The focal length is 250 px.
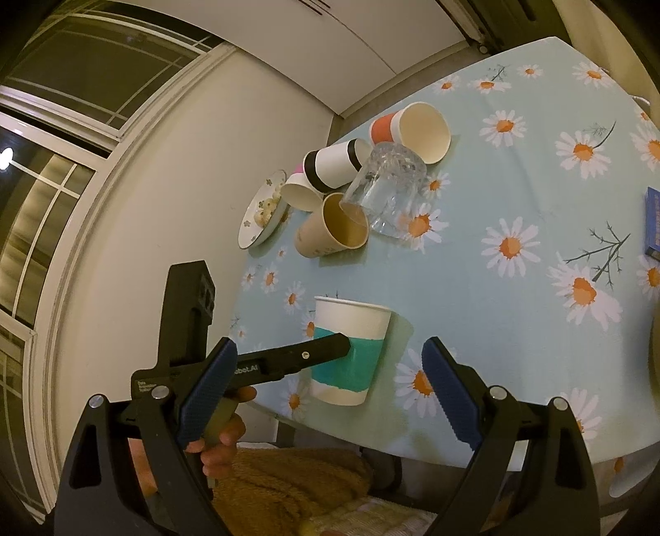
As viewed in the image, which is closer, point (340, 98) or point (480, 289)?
point (480, 289)

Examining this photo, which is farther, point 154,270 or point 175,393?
point 154,270

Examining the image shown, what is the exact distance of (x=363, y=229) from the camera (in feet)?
1.018

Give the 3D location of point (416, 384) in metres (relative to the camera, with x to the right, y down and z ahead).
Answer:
(0.078, 0.096, 0.195)

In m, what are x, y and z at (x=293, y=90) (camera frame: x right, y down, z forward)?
(-0.207, -1.140, 1.262)

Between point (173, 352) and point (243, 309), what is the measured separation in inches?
15.06

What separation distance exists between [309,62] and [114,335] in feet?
5.286

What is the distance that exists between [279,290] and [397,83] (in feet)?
4.800

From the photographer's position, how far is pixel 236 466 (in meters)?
0.304

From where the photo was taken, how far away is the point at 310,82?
4.030 ft

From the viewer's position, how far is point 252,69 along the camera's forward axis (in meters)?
1.065

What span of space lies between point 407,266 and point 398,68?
1462 millimetres

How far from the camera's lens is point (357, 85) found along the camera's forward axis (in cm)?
122.3

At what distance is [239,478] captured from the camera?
0.277 meters

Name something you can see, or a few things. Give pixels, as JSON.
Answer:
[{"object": "blue box", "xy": [654, 222]}]

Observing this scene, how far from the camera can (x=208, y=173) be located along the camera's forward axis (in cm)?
85.1

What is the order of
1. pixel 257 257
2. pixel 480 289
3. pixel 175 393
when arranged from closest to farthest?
1. pixel 175 393
2. pixel 480 289
3. pixel 257 257

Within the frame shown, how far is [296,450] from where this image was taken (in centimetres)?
41.3
